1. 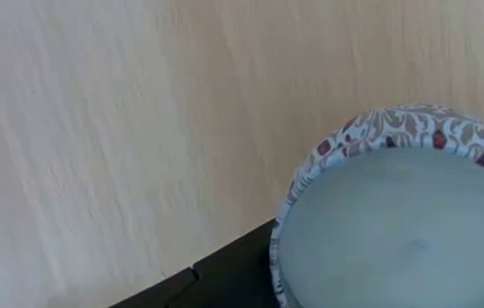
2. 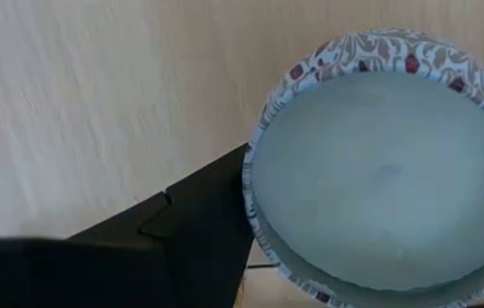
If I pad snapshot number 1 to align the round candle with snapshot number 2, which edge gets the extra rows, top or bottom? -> bottom
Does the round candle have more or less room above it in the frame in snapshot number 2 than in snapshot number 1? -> less
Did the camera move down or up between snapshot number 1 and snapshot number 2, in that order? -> down
